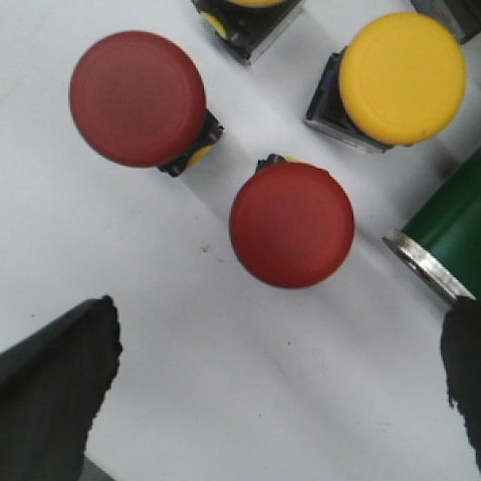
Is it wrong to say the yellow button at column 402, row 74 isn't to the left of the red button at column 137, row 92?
no

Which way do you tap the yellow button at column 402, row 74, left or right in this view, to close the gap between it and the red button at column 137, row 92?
left

